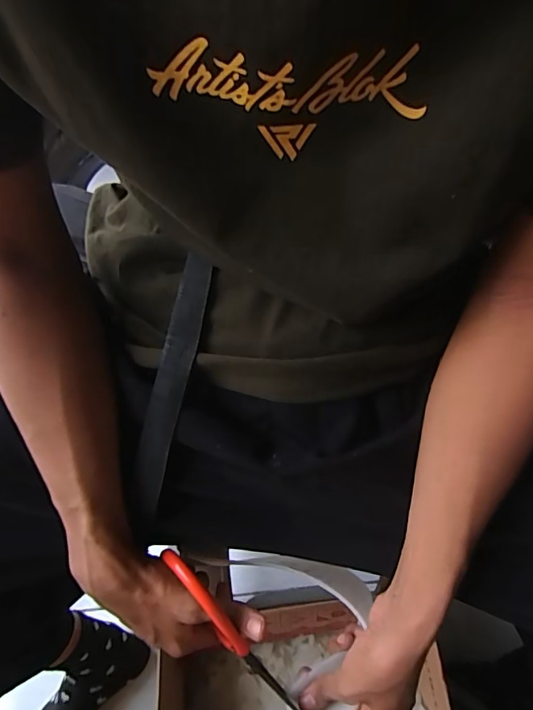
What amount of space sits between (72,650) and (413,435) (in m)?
0.533

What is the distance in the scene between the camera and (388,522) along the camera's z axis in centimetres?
33.2

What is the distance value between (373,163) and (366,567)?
11.19 inches

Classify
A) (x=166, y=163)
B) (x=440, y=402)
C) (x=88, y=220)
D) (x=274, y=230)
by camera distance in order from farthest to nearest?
(x=88, y=220)
(x=440, y=402)
(x=274, y=230)
(x=166, y=163)

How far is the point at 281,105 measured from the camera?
199 millimetres

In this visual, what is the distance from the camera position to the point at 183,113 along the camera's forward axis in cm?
21.0

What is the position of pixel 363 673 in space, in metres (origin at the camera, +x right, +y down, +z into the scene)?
(0.070, 0.227, 0.309)

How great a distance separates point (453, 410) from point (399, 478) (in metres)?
0.070

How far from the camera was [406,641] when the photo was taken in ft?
0.963

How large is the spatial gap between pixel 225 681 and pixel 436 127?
0.658 meters

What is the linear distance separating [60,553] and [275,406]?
223 mm

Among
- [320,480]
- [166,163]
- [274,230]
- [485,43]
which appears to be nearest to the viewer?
[485,43]

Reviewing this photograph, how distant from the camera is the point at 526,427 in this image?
26.7 cm

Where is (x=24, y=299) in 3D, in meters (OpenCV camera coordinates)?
(-0.152, -0.035, 0.295)

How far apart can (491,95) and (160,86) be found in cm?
13.5

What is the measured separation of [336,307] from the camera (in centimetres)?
26.4

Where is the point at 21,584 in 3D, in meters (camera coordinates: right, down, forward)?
(-0.196, 0.186, 0.365)

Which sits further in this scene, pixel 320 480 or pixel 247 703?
pixel 247 703

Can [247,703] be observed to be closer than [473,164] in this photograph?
No

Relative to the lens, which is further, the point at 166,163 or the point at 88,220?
the point at 88,220

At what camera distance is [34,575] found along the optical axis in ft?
1.211

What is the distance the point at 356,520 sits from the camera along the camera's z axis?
1.102ft

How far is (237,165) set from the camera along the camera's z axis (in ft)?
0.746
